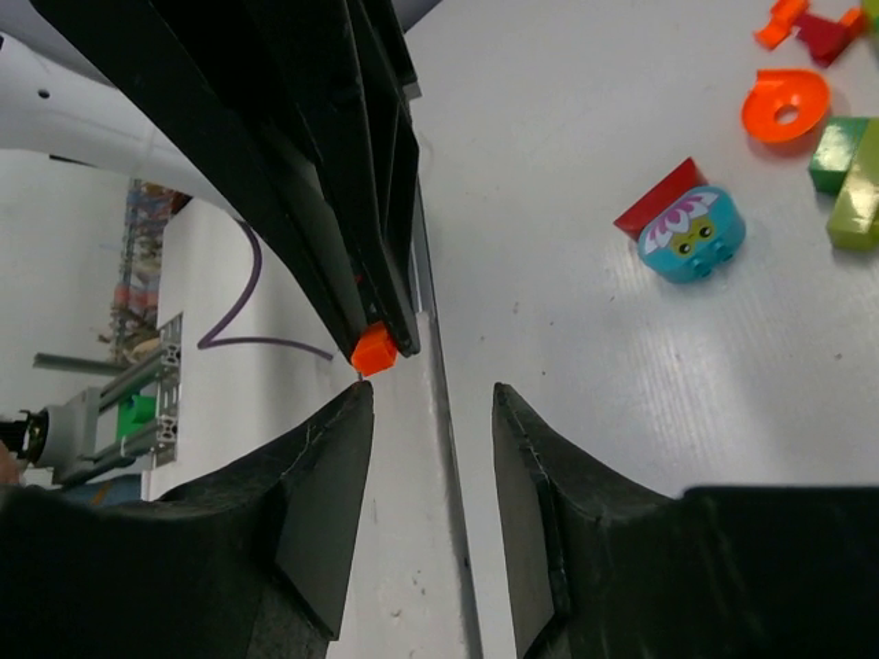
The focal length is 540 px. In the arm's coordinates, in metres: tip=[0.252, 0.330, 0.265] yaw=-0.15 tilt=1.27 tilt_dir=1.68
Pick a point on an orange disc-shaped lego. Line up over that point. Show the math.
Orange disc-shaped lego: pixel (789, 99)
Going straight down, the gripper lands at: (701, 449)
Gap right in the picture: about 0.084 m
Gap up in the picture: about 0.206 m
Picture right, in the arm's axes = (cos(yaw), sin(yaw)) = (cos(-0.15), sin(-0.15)) = (0.989, -0.149)
Picture up, in the arm's axes = (-sin(yaw), cos(yaw)) = (0.149, 0.989)
Move = gap right * picture right + gap up * picture up = 0.084 * (0.989, -0.149) + 0.206 * (0.149, 0.989) = (0.114, 0.191) m
Goal = tip + move = (0.252, 0.330) + (0.114, 0.191) = (0.366, 0.521) m
Distance to move = sqrt(0.114^2 + 0.191^2) = 0.222 m
Already lined up (within 0.02 m)? 0.222 >= 0.02, so no
